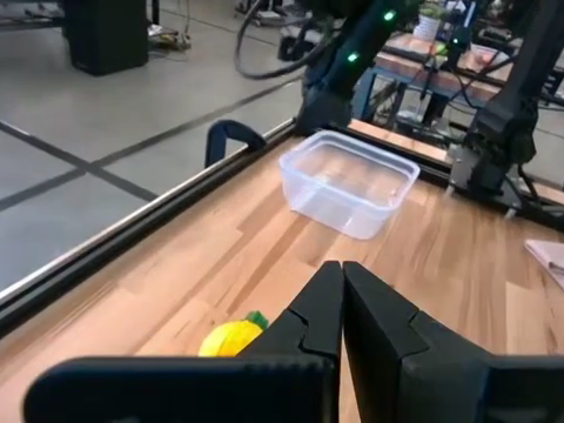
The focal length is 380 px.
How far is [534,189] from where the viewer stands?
0.64 meters

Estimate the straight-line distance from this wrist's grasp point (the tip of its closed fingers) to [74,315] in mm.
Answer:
320

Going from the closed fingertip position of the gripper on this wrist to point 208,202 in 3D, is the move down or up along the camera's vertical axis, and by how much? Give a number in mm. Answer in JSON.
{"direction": "up", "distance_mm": 32}

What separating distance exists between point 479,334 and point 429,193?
304 mm

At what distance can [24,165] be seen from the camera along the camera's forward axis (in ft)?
7.15

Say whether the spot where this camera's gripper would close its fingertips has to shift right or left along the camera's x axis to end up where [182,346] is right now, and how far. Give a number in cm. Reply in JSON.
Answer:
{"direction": "left", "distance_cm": 10.5}

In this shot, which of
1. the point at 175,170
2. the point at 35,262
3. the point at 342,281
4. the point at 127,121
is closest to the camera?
the point at 342,281

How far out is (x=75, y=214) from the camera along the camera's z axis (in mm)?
1891

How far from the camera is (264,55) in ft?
15.01

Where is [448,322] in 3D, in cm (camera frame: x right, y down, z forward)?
(18.3, 12.2, 40.2)

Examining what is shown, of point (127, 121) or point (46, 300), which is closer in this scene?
point (46, 300)

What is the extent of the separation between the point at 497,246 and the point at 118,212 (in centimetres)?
181.1

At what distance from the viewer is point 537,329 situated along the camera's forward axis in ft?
1.35

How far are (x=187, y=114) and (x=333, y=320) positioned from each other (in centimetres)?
324.0

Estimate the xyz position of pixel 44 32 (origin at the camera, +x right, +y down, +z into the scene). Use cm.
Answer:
(-252.9, -191.3, 426.4)

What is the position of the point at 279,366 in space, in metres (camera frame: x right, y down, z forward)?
(0.000, 0.014, 0.034)

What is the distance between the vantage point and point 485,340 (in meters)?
0.39

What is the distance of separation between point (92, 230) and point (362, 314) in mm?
1945

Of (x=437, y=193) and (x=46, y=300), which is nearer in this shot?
(x=46, y=300)

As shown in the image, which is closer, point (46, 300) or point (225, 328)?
point (225, 328)

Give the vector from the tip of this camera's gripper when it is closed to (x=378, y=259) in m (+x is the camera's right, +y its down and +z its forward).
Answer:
(0.105, 0.040, 0.368)

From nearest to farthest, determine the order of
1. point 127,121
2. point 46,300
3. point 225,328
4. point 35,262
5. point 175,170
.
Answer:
point 225,328
point 46,300
point 35,262
point 175,170
point 127,121

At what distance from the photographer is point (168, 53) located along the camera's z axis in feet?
14.34

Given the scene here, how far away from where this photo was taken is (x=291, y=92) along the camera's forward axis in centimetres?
404.3

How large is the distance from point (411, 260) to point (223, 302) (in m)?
0.25

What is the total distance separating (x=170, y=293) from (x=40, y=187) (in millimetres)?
1999

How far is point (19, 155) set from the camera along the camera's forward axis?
2248 millimetres
